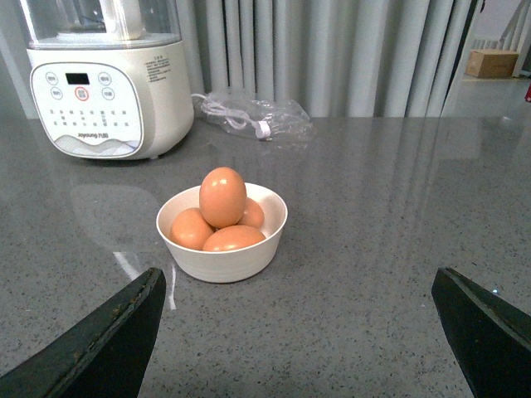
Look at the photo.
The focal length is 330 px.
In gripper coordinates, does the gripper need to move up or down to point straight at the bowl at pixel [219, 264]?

Down

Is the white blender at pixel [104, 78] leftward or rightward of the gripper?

Left

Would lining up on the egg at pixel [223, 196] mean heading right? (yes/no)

No

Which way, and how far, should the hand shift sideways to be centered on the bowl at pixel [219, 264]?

Left: 45 millimeters

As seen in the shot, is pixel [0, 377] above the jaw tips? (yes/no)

No

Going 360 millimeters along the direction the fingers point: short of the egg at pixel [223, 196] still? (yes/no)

No

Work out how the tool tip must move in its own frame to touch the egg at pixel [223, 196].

Left: 45 millimeters, down: 67 millimeters and forward: 170 millimeters

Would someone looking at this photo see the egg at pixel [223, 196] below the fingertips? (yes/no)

No

